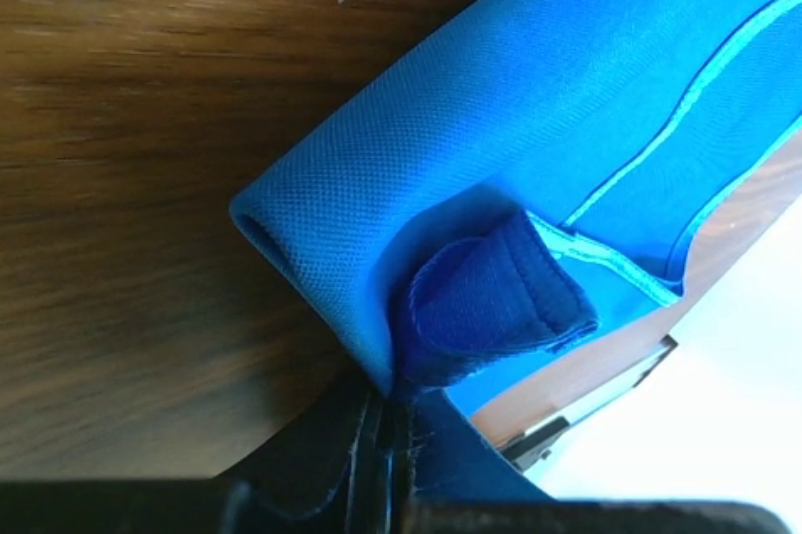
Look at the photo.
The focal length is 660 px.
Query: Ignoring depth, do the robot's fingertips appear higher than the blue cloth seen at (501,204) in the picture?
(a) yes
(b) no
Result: (b) no
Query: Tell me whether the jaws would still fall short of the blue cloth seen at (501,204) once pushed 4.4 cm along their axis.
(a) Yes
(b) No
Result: (b) No
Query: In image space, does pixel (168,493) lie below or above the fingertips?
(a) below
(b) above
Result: (a) below
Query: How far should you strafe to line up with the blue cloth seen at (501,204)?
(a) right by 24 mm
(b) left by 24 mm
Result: (a) right by 24 mm
